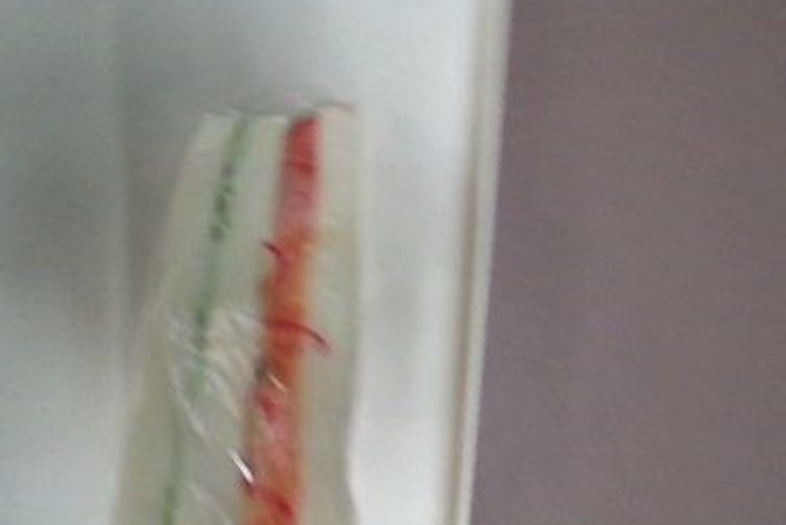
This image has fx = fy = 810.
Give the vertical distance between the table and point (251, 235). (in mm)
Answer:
~39 millimeters
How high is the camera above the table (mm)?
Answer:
~256 millimeters
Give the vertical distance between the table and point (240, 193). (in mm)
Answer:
~30 millimeters
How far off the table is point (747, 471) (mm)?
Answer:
~0 millimeters
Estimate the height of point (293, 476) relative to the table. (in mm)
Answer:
~70 millimeters
